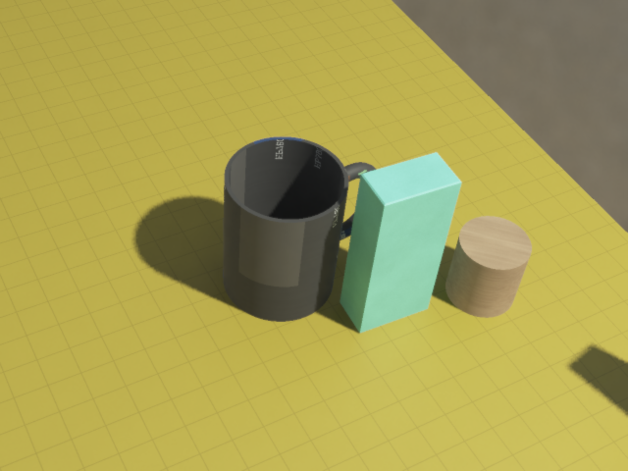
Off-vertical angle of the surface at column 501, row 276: 0 degrees
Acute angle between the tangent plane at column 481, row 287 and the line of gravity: 0 degrees
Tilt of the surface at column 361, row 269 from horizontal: 90 degrees
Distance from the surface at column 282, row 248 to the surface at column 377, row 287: 64 mm
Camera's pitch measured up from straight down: 43 degrees
